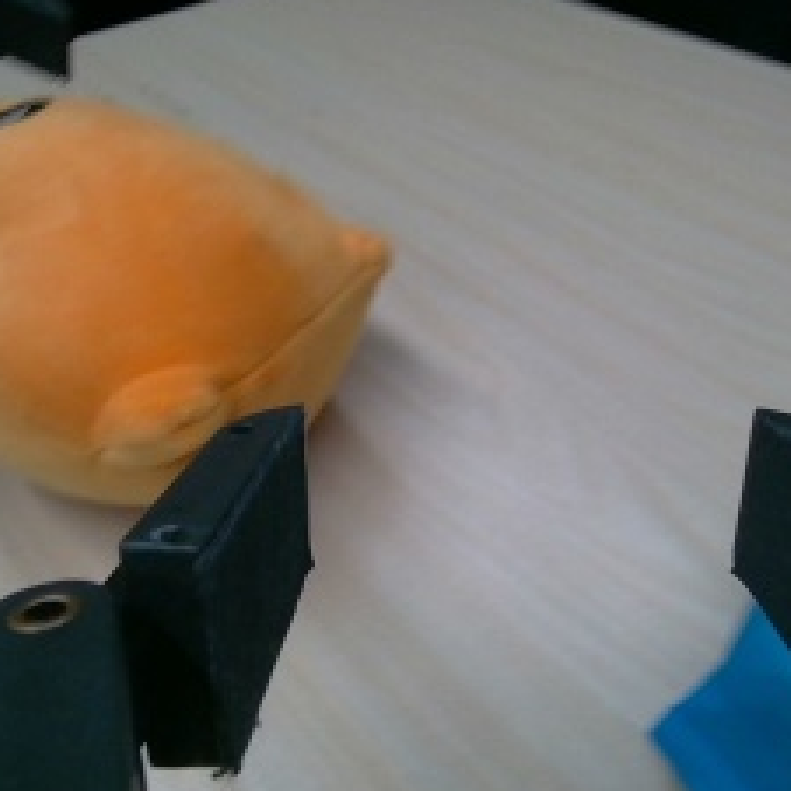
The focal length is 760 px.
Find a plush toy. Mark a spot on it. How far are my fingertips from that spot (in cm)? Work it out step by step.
Where the fingertips would meet: at (510, 460), depth ≈ 11.2 cm
Plush toy: at (124, 288), depth ≈ 18.6 cm
Forward = object depth - fingertip depth = 18.6 - 11.2 = 7.4 cm
Right of the fingertips ≈ -8.9 cm
Down from the fingertips ≈ -3.7 cm
Total distance = √(forward² + right² + down²) = √(7.4² + (-8.9)² + (-3.7)²) = 12.2 cm
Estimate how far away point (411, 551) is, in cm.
23.2
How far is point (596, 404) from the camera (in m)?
0.274
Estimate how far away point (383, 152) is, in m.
0.412
